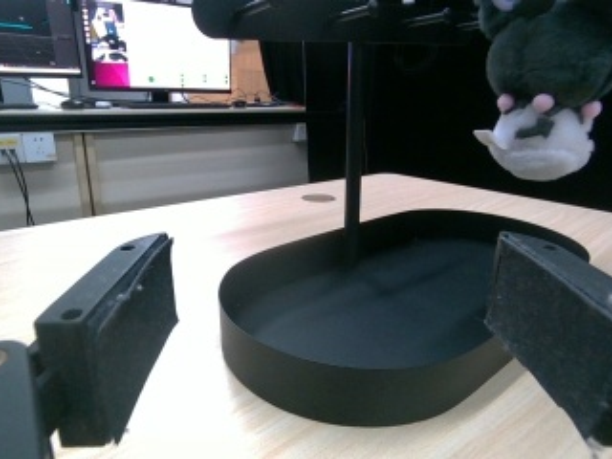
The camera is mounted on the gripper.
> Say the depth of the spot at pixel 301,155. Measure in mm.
1792 millimeters
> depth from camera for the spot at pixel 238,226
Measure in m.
0.459 meters
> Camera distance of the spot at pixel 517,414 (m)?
0.190 meters
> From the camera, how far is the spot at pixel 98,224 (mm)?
456 millimeters
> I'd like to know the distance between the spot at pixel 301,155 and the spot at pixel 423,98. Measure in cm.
68.5 centimeters
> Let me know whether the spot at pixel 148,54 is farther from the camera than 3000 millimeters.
No
